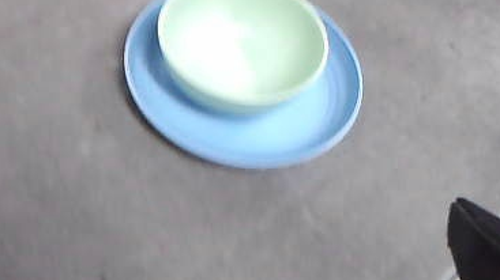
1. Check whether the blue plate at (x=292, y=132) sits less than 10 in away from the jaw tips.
No.
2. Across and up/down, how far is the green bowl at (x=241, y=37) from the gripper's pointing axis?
Right 0.6 in and down 3.6 in.
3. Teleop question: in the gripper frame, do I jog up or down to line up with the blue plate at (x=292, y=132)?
Down.
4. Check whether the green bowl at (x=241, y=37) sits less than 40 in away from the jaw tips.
Yes.
